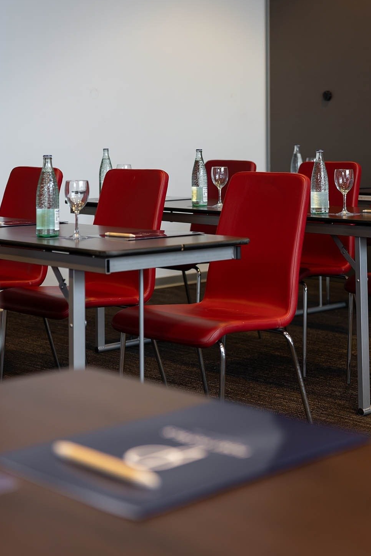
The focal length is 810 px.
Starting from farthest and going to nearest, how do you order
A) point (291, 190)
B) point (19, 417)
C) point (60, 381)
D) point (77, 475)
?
point (291, 190) → point (60, 381) → point (19, 417) → point (77, 475)

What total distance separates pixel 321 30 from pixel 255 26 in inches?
26.5

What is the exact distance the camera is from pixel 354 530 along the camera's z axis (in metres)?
0.60

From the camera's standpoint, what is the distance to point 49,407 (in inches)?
35.9

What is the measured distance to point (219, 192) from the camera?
4.34 m

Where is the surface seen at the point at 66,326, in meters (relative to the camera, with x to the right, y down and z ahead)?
(-0.78, 0.31, 5.32)

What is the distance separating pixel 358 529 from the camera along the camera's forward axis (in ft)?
1.96

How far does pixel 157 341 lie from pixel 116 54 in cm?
274

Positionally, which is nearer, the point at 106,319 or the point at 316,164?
the point at 316,164

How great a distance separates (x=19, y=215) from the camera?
12.8 feet

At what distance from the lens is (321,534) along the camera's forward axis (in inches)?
23.2

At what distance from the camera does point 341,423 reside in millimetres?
3137

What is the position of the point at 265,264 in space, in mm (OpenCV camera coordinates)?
(287, -48, 2913)

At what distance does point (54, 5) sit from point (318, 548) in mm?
5828

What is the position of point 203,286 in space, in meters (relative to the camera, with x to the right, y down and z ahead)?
(0.15, 0.07, 6.67)

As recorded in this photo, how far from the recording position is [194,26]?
22.4ft

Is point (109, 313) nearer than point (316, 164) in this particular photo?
No

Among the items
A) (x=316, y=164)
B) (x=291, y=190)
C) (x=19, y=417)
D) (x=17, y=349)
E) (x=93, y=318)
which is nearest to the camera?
(x=19, y=417)

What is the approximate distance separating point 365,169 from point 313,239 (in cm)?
265

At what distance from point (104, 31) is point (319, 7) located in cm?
198

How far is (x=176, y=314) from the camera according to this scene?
9.43 ft

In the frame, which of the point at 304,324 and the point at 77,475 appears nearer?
the point at 77,475

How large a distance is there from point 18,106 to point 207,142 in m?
1.89
